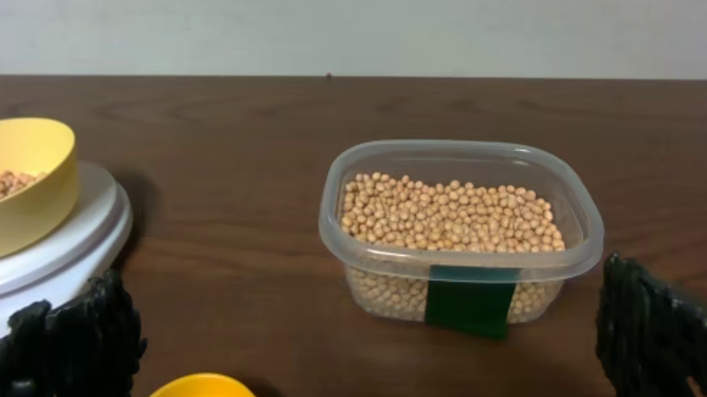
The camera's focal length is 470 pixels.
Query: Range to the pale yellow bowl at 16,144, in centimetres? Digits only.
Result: 34.1
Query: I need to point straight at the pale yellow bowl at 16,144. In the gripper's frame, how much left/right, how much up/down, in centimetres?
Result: left: 25.1, then down: 6.8
